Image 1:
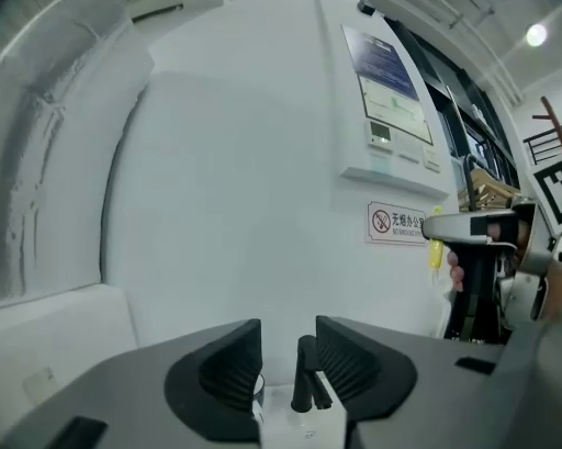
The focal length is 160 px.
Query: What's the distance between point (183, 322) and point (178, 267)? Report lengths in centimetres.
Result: about 13.0 centimeters
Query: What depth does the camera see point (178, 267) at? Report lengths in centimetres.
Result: about 33.3 centimeters
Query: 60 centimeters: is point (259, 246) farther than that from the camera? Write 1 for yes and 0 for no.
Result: 0
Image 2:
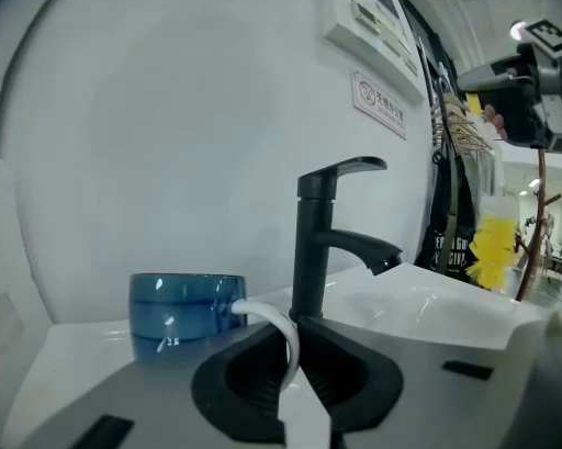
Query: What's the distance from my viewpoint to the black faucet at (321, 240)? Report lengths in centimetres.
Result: about 17.0 centimeters
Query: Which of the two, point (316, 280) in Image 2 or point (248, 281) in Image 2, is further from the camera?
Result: point (248, 281) in Image 2
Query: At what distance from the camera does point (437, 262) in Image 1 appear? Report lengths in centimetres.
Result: about 14.9 centimeters
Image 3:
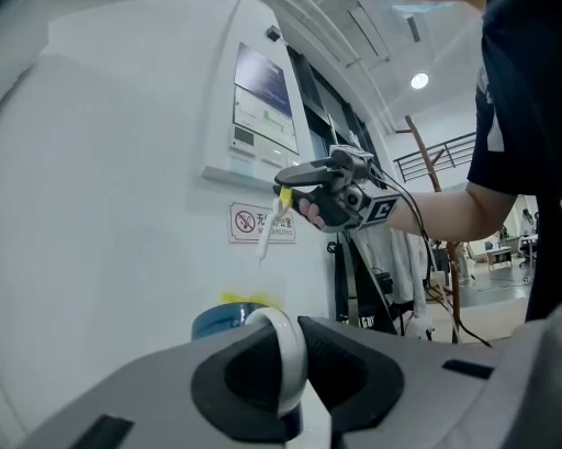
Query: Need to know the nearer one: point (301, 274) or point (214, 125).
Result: point (214, 125)
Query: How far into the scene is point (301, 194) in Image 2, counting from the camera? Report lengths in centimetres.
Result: about 18.0 centimeters
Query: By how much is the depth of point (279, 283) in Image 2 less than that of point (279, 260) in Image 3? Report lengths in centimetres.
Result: 22.6 centimeters
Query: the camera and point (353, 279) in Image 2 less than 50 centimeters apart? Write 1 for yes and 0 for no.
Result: 1
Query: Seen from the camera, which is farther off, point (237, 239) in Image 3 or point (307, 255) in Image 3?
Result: point (307, 255) in Image 3
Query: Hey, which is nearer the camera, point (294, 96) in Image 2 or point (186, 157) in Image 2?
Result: point (186, 157) in Image 2
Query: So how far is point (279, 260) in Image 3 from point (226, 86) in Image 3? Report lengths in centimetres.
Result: about 63.8 centimeters
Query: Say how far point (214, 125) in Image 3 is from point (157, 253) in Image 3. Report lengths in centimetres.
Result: about 36.4 centimeters
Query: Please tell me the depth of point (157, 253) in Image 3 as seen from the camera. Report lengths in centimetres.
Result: about 29.7 centimeters
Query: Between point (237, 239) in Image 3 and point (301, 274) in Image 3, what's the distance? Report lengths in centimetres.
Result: about 26.2 centimeters
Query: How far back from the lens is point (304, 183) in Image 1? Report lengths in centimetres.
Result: about 40.4 centimeters
